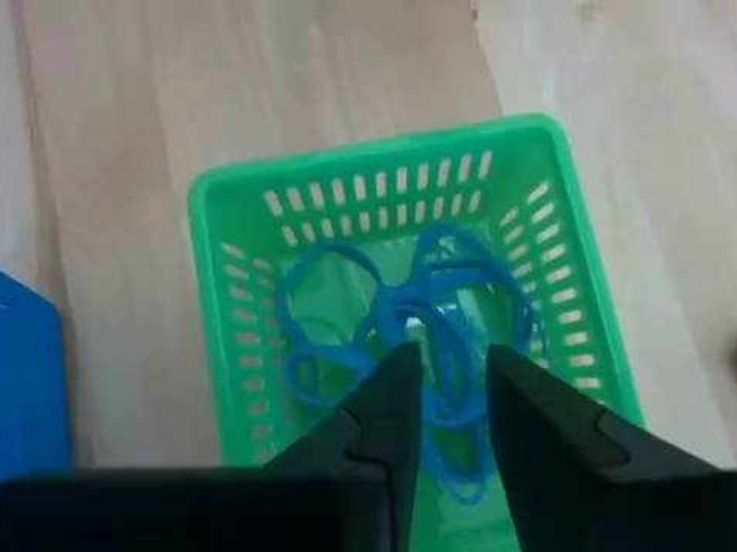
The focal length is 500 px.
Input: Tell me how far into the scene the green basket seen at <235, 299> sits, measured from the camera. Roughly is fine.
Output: 6 inches
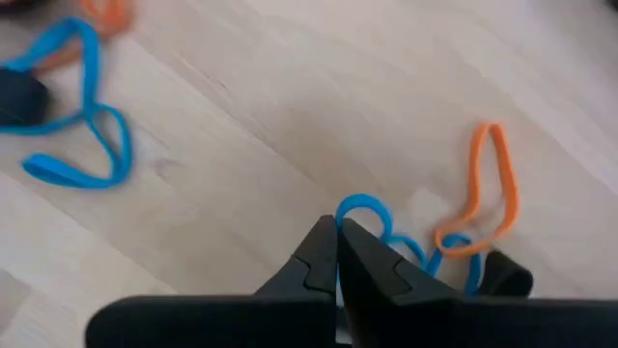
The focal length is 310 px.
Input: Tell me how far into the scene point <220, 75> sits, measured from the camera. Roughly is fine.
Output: 6 inches
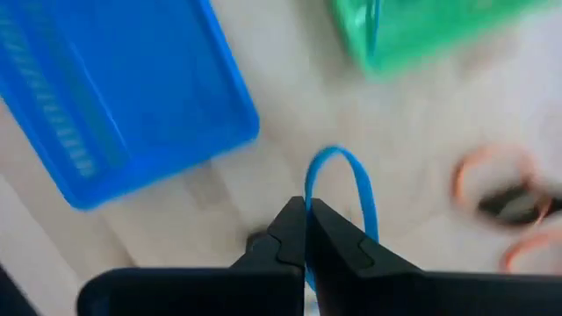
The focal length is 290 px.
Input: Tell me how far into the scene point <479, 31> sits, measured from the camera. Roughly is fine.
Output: 8 inches
